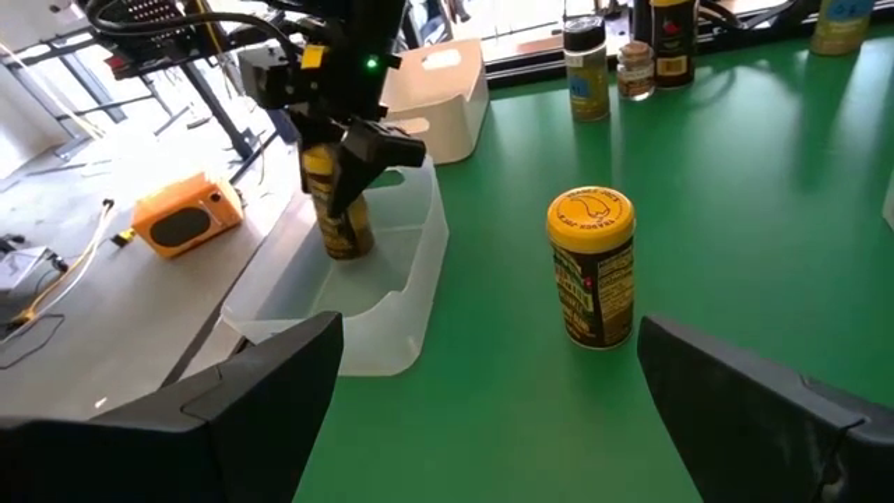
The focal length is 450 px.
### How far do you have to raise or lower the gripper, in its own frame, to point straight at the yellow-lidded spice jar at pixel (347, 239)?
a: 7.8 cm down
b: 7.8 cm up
a

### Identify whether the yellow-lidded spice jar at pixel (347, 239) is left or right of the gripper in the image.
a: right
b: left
b

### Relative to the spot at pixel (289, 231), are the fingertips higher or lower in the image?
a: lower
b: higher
a

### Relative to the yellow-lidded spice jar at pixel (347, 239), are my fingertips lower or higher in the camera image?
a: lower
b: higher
a

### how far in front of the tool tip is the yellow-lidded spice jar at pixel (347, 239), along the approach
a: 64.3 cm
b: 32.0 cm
b

